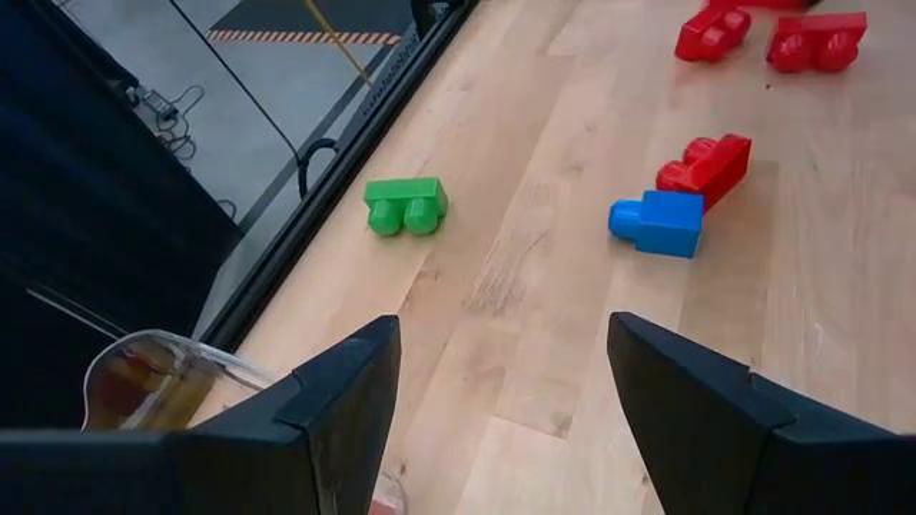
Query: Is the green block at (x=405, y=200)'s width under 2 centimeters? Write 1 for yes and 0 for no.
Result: 0
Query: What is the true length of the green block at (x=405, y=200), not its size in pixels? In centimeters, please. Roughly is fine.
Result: Approx. 6 centimeters
